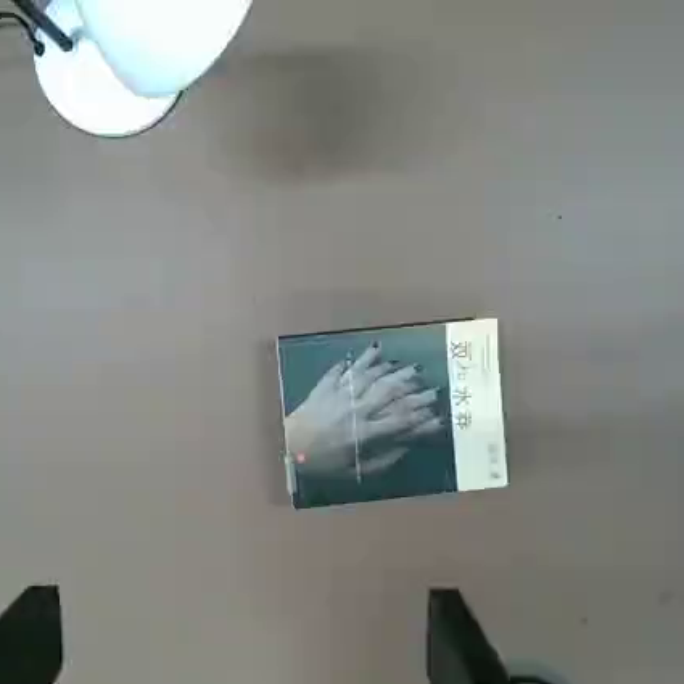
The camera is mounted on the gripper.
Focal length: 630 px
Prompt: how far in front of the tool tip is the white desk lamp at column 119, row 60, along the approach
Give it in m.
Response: 0.197 metres

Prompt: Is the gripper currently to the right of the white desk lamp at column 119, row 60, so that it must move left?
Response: yes

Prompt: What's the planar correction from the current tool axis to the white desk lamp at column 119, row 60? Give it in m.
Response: left: 0.080 metres / up: 0.204 metres

